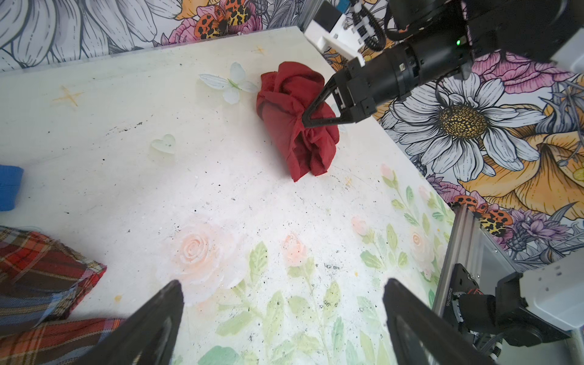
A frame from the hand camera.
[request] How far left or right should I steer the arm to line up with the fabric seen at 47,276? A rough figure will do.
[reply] Looks like 0.21 metres to the left.
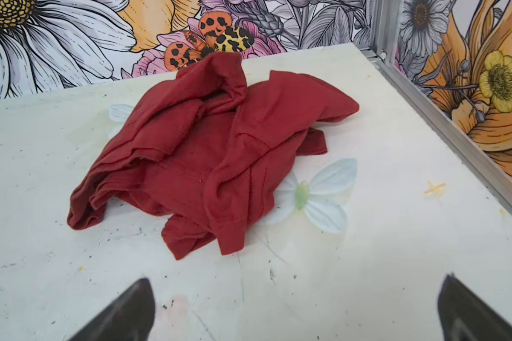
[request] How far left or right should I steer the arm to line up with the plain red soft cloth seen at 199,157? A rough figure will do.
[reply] Looks like 0.08 metres to the left.
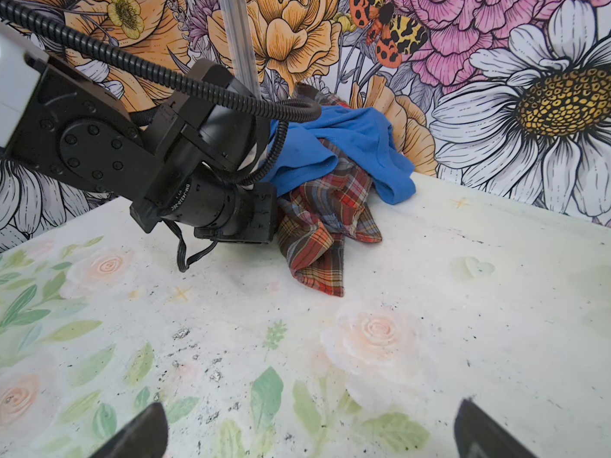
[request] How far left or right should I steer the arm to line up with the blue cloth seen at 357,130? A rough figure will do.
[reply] Looks like 0.08 metres to the right.
